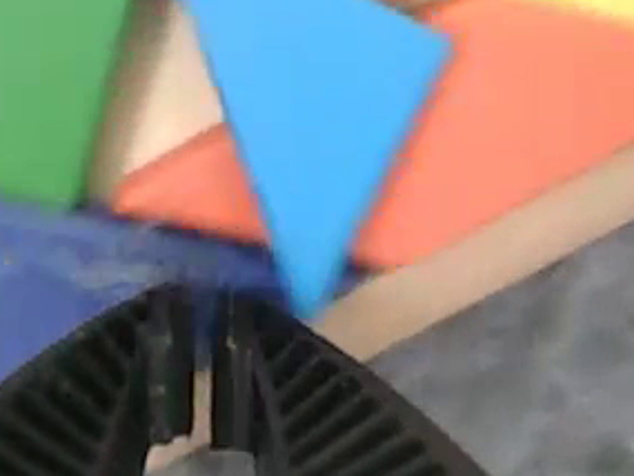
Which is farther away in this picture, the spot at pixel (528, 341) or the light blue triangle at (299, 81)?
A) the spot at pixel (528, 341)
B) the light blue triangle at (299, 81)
A
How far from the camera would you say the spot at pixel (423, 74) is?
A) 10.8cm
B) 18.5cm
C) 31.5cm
A
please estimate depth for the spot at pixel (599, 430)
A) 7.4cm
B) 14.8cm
B
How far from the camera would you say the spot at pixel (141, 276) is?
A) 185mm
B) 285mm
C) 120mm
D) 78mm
C
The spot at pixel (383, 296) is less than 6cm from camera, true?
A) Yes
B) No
B
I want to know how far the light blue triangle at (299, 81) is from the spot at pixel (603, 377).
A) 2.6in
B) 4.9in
A
